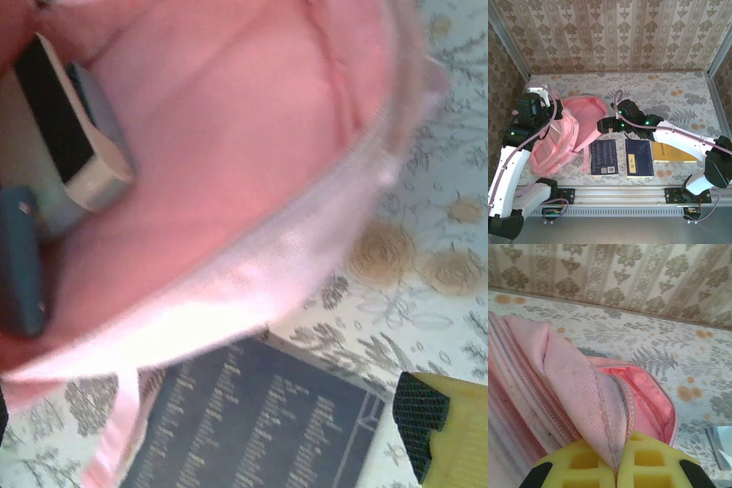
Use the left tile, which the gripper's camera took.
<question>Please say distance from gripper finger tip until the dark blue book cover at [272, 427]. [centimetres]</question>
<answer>About 17.5 cm.</answer>
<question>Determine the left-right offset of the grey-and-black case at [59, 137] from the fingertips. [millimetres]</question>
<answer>87 mm left to line up with the grey-and-black case at [59, 137].</answer>
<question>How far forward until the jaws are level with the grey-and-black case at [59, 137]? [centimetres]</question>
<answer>I'd say 19.4 cm.</answer>
